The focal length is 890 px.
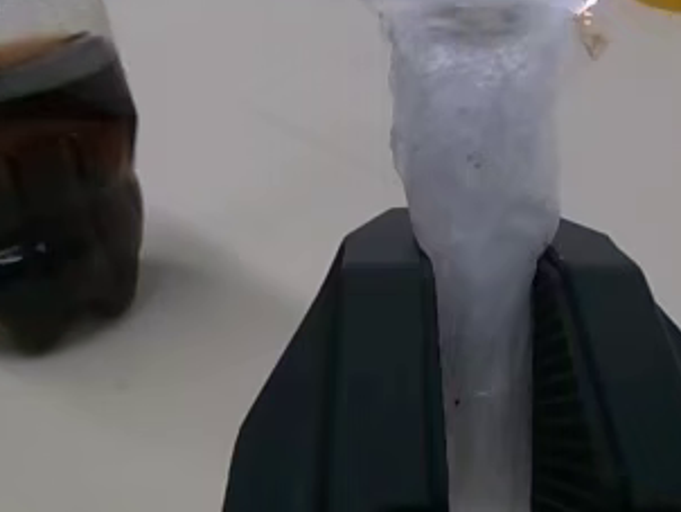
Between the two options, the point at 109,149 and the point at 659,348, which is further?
the point at 109,149

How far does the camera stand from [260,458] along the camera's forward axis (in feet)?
0.216

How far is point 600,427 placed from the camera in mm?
65

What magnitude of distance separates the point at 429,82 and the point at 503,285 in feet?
0.065

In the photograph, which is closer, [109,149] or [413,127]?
[413,127]

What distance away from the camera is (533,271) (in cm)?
8.2

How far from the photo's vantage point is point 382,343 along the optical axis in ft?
0.229

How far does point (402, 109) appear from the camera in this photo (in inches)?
3.38

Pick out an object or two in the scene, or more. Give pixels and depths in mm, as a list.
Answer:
- dark drink (5, 201): 265 mm

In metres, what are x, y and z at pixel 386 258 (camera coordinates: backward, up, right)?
(-0.080, 0.000, 0.004)

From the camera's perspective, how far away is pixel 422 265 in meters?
0.079

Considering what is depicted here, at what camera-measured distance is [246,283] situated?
33.0cm

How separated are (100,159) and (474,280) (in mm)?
213

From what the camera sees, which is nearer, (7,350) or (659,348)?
(659,348)

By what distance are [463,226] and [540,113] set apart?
0.041 ft

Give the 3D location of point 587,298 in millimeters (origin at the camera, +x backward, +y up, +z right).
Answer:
(-75, -3, 21)

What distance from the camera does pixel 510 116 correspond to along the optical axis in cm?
7.9
